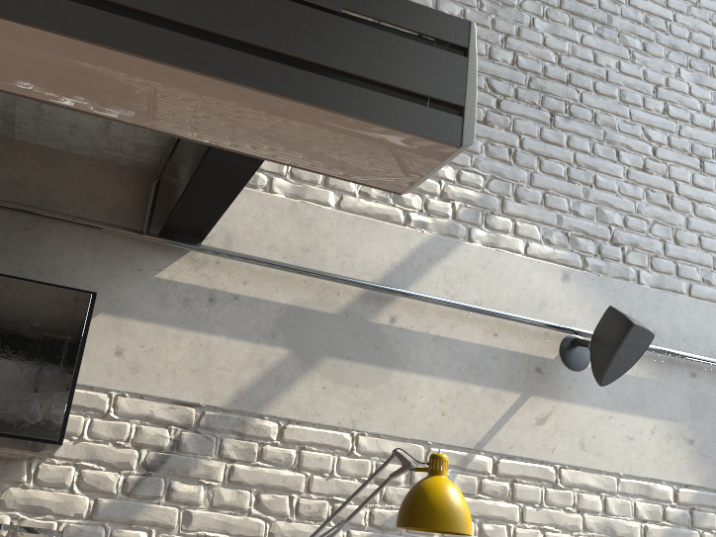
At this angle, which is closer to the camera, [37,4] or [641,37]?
[37,4]

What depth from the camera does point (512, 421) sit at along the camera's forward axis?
10.8ft

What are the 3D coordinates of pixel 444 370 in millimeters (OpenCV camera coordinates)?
(317, 371, 3242)

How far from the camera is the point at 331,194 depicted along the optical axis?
3257mm

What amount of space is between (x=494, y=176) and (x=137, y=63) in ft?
9.93

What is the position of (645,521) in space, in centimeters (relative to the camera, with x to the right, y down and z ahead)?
(110, 96, 341)

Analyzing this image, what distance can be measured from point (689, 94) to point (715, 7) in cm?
58

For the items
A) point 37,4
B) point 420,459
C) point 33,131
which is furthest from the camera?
point 420,459

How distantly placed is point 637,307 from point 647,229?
0.37 metres

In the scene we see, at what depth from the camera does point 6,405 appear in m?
2.32

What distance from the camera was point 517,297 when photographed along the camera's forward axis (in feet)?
11.3

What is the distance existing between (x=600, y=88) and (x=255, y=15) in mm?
3499

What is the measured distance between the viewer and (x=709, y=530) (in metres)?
3.50

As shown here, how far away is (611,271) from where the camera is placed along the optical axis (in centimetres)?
365

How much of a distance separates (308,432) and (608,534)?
123cm

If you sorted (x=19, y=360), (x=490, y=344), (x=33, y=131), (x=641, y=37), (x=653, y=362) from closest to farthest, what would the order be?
(x=19, y=360) → (x=33, y=131) → (x=490, y=344) → (x=653, y=362) → (x=641, y=37)

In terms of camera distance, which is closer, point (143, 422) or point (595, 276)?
point (143, 422)

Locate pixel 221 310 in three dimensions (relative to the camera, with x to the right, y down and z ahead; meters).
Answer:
(-0.46, 0.14, 2.99)

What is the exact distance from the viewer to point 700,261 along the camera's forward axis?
384 centimetres

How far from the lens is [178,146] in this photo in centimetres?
279

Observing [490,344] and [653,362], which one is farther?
[653,362]

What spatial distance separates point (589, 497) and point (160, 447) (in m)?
1.61

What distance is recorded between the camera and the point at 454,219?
344 centimetres
